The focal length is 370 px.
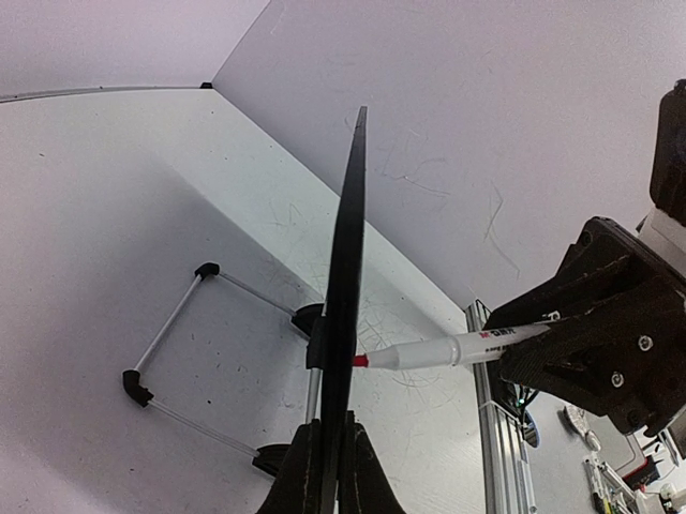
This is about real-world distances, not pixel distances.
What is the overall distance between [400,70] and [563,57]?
0.324m

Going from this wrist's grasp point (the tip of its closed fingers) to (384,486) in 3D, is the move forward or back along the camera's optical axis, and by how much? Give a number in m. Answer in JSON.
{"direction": "back", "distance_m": 0.030}

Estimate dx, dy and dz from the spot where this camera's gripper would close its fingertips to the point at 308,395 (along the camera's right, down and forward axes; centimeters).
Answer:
(-2.3, 7.5, 20.8)

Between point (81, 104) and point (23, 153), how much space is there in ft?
0.466

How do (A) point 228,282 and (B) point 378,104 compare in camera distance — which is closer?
(A) point 228,282

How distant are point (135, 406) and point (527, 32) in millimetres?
781

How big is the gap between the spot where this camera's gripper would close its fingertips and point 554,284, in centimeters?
9.7

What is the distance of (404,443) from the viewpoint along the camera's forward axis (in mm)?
333

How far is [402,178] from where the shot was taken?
0.691 metres

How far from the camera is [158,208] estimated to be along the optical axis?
1.109 ft

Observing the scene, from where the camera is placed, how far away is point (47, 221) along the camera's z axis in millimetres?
232

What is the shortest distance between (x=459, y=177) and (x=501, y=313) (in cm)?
59.6

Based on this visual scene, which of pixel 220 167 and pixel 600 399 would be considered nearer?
pixel 600 399

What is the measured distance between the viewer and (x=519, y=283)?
70.5 cm

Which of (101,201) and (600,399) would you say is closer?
(600,399)

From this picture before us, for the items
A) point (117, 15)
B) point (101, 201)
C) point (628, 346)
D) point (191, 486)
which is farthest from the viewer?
point (117, 15)

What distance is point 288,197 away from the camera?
551 millimetres

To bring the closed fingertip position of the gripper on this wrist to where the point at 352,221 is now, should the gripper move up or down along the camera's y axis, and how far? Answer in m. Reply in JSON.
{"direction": "up", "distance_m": 0.058}

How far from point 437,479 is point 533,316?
0.297 meters

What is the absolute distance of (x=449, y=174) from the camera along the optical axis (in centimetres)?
66.7

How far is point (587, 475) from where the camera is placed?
558 millimetres

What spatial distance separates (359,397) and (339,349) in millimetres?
304

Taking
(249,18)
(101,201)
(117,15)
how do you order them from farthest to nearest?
(249,18) → (117,15) → (101,201)

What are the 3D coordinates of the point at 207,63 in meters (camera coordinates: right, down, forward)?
(-0.250, -0.371, 0.631)

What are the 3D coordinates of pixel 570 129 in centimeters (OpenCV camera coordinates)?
(45.7, -23.4, 57.5)

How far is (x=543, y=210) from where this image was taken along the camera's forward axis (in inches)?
25.27

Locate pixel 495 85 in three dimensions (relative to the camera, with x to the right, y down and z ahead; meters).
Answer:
(0.301, -0.307, 0.586)
